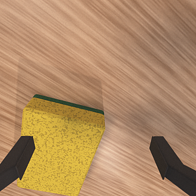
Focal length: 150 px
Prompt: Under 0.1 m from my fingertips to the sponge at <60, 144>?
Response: Yes

